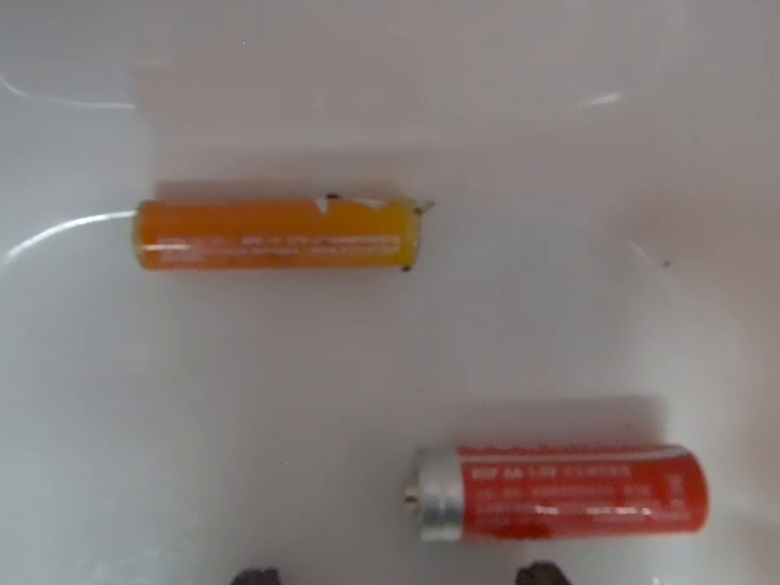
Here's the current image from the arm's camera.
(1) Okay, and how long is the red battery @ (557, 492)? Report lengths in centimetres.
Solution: 5.1 cm.
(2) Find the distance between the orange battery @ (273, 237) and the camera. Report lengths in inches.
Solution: 3.4 in.
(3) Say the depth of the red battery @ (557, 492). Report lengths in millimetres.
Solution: 93 mm.
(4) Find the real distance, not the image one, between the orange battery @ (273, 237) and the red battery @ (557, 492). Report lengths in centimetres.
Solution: 6.0 cm.
